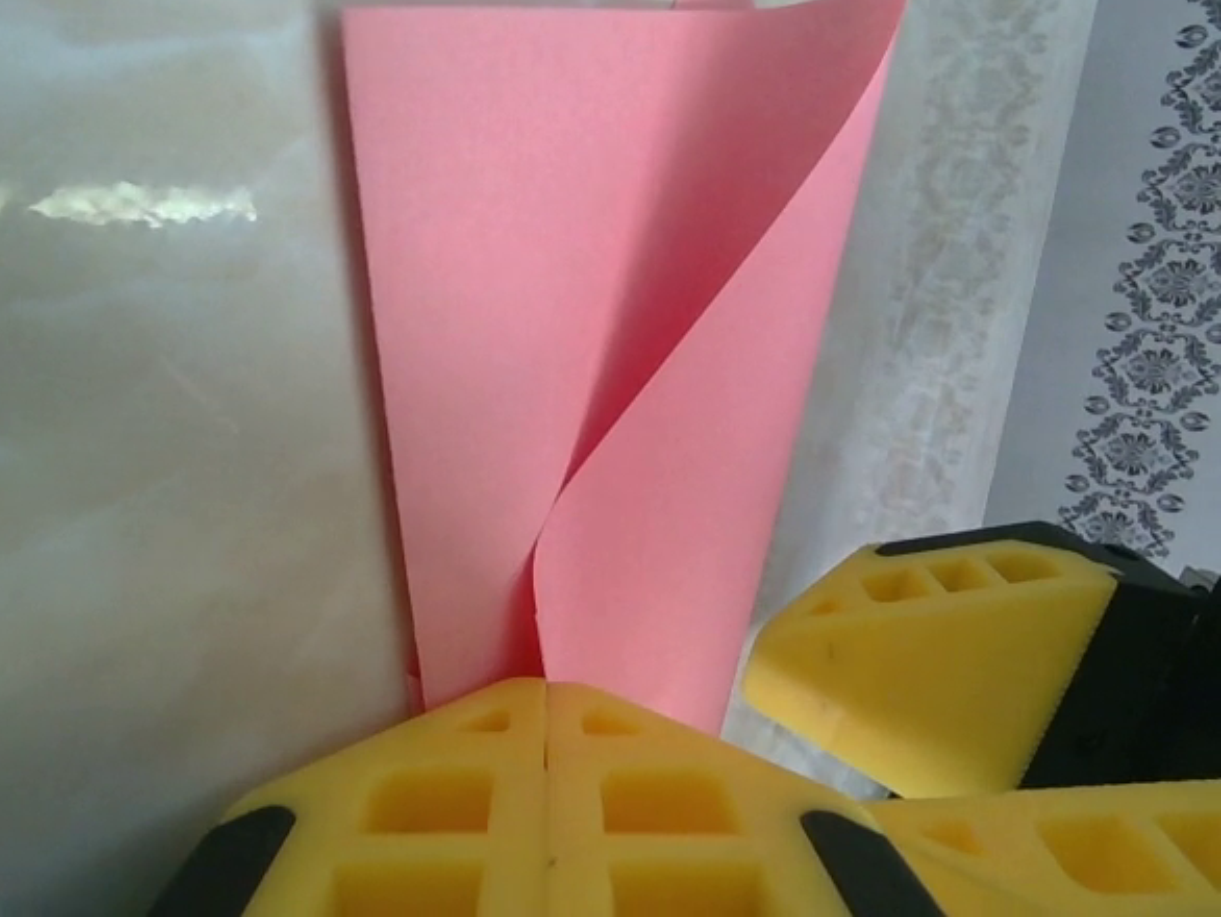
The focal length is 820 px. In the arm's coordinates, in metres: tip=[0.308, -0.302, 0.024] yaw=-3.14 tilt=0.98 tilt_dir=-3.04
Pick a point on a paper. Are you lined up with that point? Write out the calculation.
Paper: at (607, 196)
Going straight down, the gripper lands at: (488, 695)
Gap right in the image ≈ 0.019 m
Gap up in the image ≈ 0.056 m
Image right, in the arm's axes = (cos(yaw), sin(yaw)) = (cos(-3.14), sin(-3.14)) = (-1.000, -0.002)
Image up, in the arm's axes = (-sin(yaw), cos(yaw)) = (0.002, -1.000)
Move = gap right · image right + gap up · image up = 0.019 · (-1.000, -0.002) + 0.056 · (0.002, -1.000) = (-0.019, -0.056) m
Target = tip + move = (0.308, -0.302) + (-0.019, -0.056) = (0.289, -0.358) m
Length of the move = √((-0.019)² + (-0.056)²) = 0.059 m
Lined up (within 0.02 m)? 0.059 ≥ 0.02, so no
